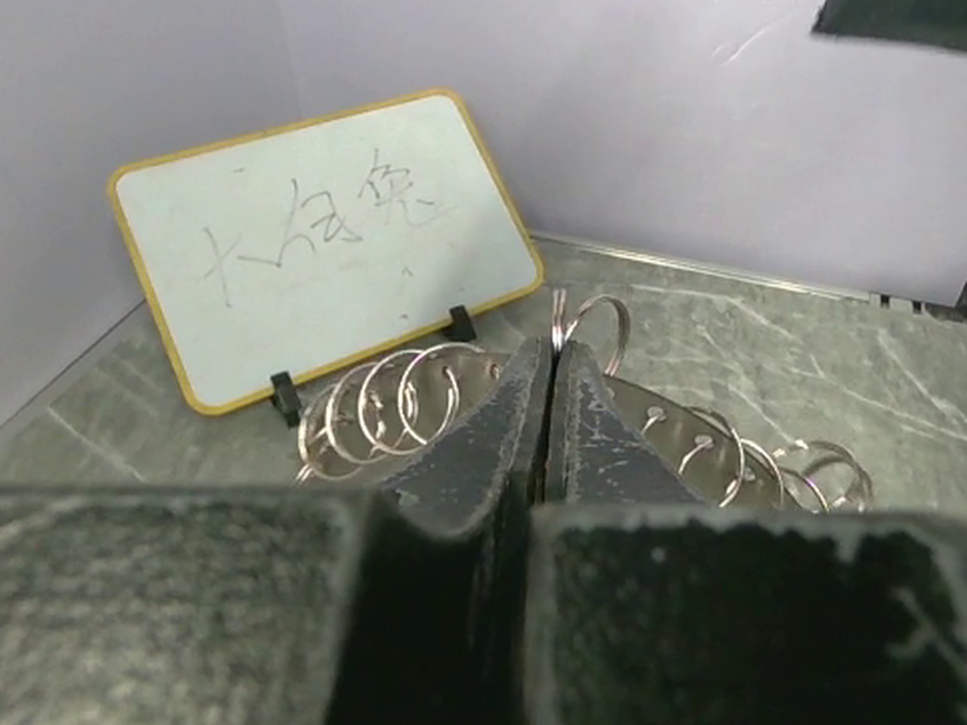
Measure the whiteboard at [303, 247] for me, longest side.
0.297 meters

Where along the depth axis is the whiteboard at [303, 247], counting from the camera?
0.630 meters

